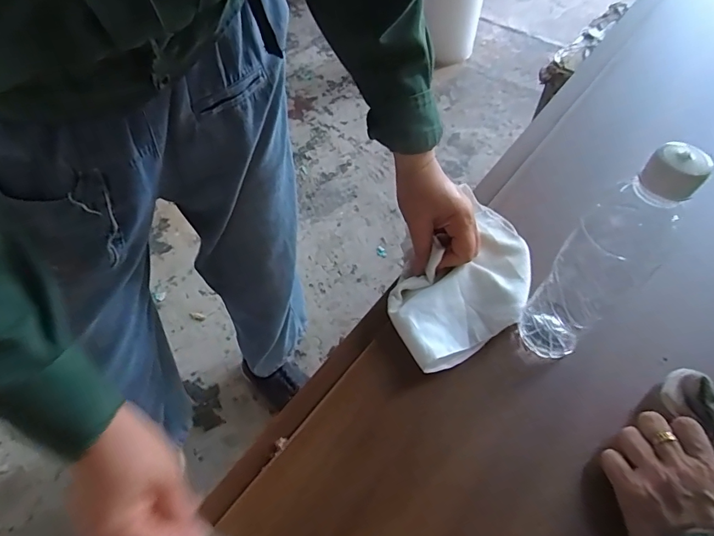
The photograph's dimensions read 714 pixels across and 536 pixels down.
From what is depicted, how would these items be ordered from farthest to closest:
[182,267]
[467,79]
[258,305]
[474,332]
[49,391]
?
[467,79], [182,267], [258,305], [474,332], [49,391]

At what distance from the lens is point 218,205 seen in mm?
571

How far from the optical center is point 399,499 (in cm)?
38.8

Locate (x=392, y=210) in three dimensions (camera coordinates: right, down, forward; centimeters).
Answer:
(11.1, -18.3, 138.6)

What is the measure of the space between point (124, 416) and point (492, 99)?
1.655 meters

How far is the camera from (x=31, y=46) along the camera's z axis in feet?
0.753

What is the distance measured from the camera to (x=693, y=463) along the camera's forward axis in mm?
329

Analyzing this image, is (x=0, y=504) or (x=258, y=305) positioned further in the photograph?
(x=0, y=504)

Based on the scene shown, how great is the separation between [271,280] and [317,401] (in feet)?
1.008

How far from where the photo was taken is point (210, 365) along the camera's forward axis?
1.097 m

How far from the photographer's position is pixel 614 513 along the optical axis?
341 mm

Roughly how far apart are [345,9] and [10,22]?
23.5 centimetres

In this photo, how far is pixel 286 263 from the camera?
0.694 meters

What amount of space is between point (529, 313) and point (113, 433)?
0.375m

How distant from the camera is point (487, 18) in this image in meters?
2.132

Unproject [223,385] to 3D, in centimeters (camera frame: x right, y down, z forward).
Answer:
(-32.5, 28.6, 106.3)

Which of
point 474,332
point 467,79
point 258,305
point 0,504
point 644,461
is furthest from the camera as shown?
point 467,79

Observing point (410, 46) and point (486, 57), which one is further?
point (486, 57)

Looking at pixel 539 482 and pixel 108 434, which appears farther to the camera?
pixel 539 482

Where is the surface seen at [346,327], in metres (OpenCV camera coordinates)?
(-0.027, 0.156, 1.158)

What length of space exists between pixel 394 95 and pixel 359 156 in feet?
3.752

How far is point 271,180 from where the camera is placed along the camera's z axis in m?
0.578

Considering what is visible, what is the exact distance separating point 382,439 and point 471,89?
1620mm
